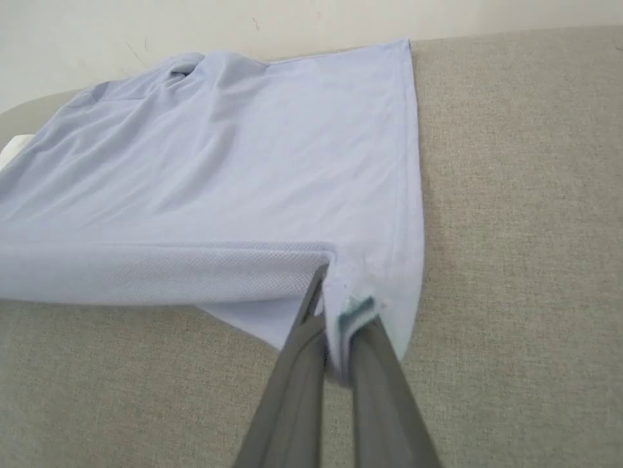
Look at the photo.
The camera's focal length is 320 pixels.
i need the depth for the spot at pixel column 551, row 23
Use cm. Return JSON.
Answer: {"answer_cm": 41.8}
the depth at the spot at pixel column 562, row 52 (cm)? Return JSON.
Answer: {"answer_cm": 28.9}
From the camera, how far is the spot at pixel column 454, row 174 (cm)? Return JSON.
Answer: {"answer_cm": 21.8}
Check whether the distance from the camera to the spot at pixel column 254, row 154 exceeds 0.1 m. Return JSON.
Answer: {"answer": true}
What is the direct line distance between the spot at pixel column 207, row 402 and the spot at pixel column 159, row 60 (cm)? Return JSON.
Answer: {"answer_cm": 66.7}
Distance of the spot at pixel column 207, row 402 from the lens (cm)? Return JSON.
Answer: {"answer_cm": 18.0}
